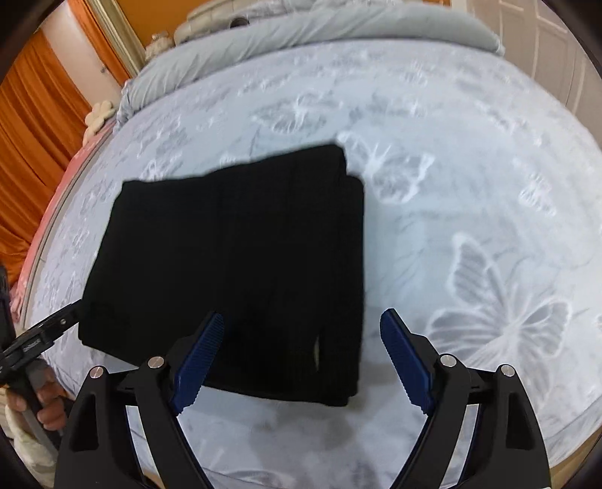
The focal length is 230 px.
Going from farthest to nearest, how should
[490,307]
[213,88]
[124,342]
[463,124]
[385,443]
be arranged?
[213,88]
[463,124]
[124,342]
[490,307]
[385,443]

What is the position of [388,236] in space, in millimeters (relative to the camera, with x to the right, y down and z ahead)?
(68, -13, 177)

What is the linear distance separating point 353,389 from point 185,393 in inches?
3.94

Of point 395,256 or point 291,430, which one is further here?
point 395,256

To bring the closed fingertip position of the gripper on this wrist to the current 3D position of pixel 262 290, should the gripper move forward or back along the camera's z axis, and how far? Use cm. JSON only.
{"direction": "forward", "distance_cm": 2.6}

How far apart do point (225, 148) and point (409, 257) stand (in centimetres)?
28.2

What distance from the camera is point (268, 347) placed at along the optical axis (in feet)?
0.460

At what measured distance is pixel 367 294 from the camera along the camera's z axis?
0.161 m

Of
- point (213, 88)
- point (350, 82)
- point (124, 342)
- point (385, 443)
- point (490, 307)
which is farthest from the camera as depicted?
point (213, 88)

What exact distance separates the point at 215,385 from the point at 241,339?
43 millimetres

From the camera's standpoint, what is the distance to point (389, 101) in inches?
10.56

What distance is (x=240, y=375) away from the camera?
0.451 ft

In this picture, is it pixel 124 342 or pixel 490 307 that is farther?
pixel 124 342

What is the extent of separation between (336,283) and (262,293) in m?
0.050

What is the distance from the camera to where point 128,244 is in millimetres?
208

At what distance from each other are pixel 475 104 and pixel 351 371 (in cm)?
40.6

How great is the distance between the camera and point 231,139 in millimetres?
311

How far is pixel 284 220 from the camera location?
0.172 meters

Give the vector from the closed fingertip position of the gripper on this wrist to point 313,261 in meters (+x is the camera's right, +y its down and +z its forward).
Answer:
(0.006, -0.031, 0.027)

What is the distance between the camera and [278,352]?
138mm

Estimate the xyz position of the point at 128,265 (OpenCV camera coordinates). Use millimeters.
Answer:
(-186, 12, 199)

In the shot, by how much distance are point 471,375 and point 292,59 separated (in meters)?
0.719

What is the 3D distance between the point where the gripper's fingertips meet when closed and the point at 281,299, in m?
0.026

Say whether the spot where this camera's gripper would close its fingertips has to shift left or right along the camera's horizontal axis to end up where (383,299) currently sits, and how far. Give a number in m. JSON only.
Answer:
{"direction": "right", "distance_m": 0.056}

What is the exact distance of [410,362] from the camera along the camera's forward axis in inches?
3.10

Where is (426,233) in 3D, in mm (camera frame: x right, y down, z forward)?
(100, -16, 169)
